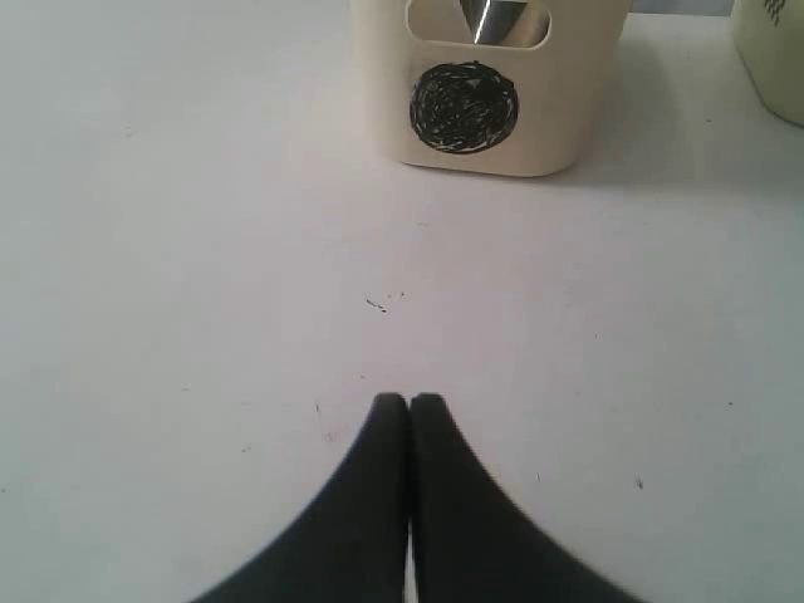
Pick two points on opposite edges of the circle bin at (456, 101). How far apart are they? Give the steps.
Physical span ≈ 14.6 cm
Opposite edges: (364, 88), (601, 88)
Span in the image = 601 − 364 = 237 px
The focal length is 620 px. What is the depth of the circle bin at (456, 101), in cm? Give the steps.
Distance from the camera = focal length × physical span / span in the image = 620 × 14.6 / 237 = 38.2 cm
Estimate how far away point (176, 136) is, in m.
0.462
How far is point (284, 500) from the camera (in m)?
0.248
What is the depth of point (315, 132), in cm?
46.9
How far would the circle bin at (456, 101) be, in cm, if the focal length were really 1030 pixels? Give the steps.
Distance from the camera = focal length × physical span / span in the image = 1030 × 14.6 / 237 = 63.5 cm
